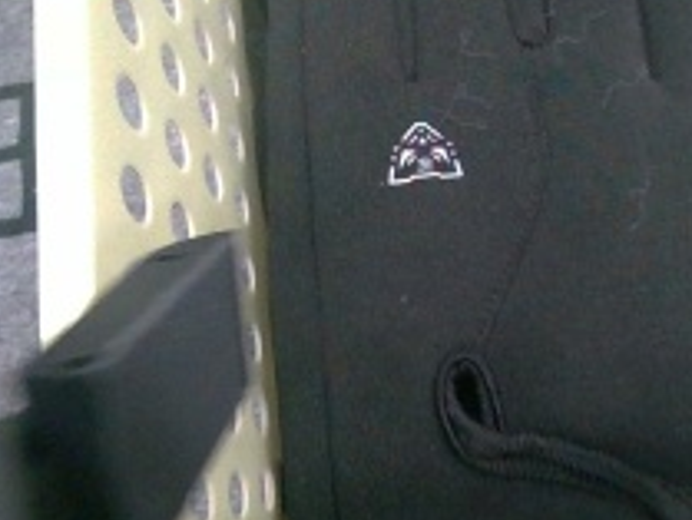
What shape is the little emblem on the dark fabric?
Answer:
It is roughly triangular, with the point at the top.
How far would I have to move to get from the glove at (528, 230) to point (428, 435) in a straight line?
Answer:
4 cm
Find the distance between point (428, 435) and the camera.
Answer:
13 cm
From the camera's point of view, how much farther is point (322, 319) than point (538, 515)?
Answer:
2 cm
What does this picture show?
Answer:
It shows a close-up of what looks like a black glove beside a pale yellow perforated surface, with a dark gripper finger in the lower left.
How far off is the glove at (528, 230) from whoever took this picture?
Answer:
13 cm
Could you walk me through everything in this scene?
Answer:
Black fabric that looks like a glove fills most of the view, with stitched seams, a small white-outlined emblem and a loop of dark material near the bottom. To its left is a pale yellow surface full of oval-looking holes, with a patterned grey surface beyond it. A blurry dark gripper finger pokes in at the lower left.
